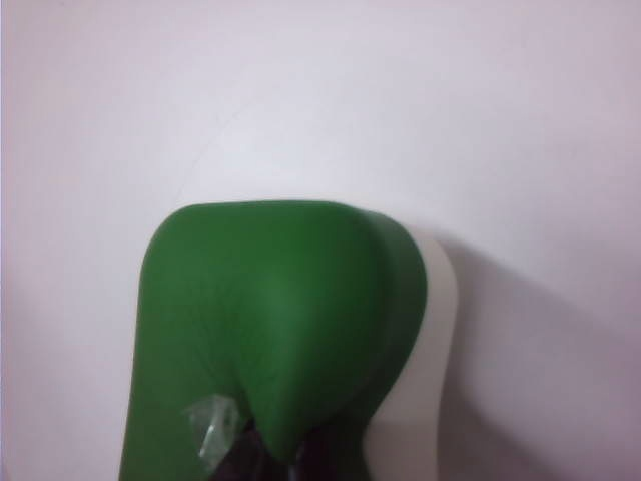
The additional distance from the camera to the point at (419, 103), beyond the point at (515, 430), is 2.7 cm.
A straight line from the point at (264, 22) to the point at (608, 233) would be 15.8 cm long.
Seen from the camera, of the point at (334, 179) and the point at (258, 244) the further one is the point at (334, 179).
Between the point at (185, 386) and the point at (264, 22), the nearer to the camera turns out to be the point at (185, 386).
